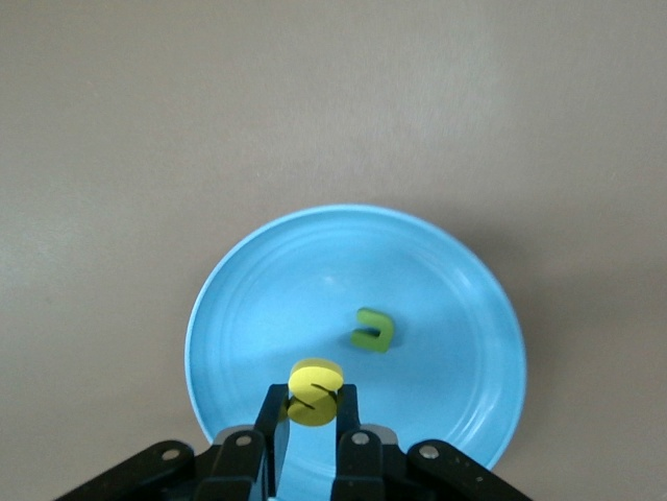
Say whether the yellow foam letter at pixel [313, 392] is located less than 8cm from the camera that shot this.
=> No.
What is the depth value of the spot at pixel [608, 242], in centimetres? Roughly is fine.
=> Approx. 23cm.
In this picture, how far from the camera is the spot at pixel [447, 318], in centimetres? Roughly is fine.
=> Approx. 24cm.
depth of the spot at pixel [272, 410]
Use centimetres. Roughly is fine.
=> Approx. 14cm.
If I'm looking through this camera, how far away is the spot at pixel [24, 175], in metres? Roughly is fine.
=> Approx. 0.27m.
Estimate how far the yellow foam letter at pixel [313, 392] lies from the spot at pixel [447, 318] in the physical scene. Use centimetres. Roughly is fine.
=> Approx. 11cm.
